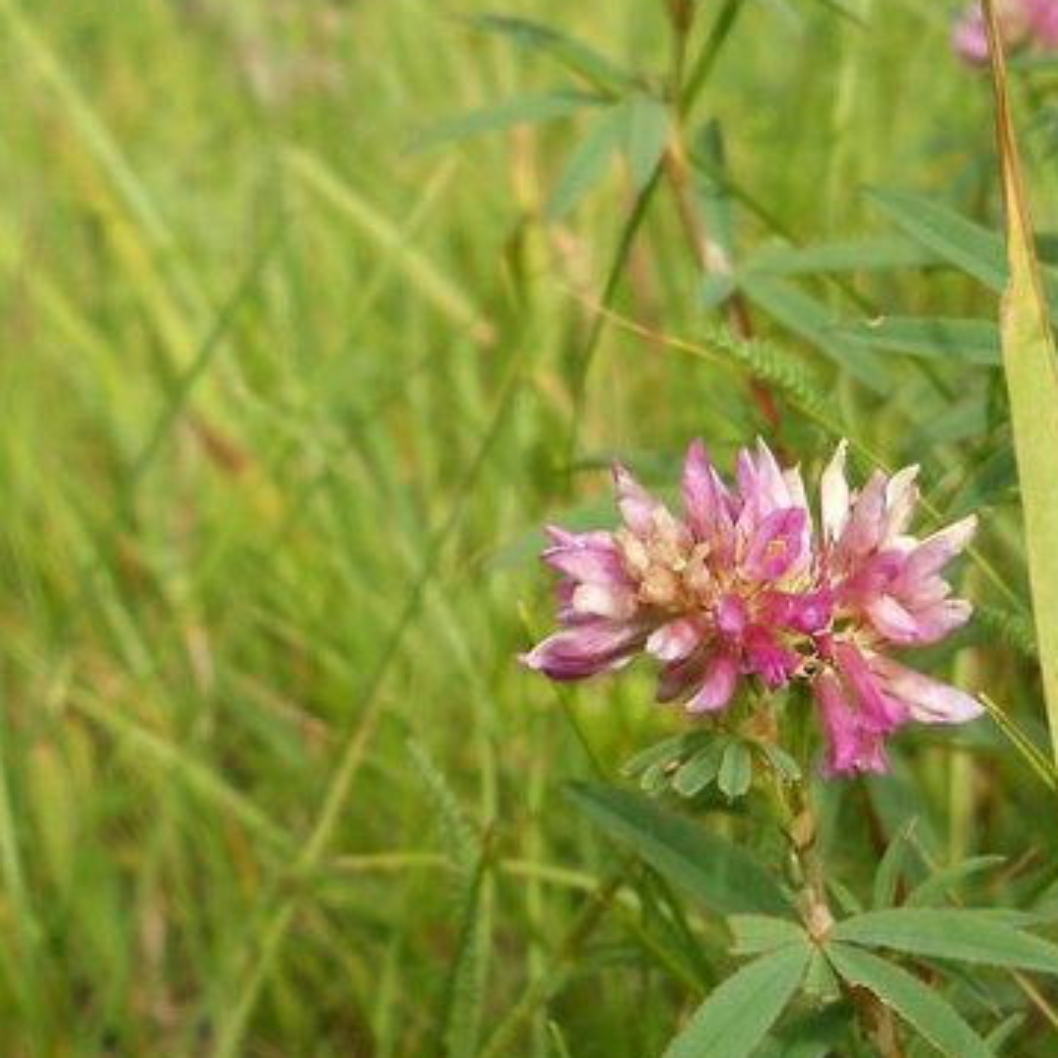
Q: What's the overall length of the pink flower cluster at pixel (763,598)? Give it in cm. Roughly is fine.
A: Roughly 3 centimeters.
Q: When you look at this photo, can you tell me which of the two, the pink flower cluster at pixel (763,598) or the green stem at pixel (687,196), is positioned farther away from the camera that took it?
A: The green stem.
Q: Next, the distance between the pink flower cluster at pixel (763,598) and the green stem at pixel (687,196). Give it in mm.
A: Roughly 107 millimeters.
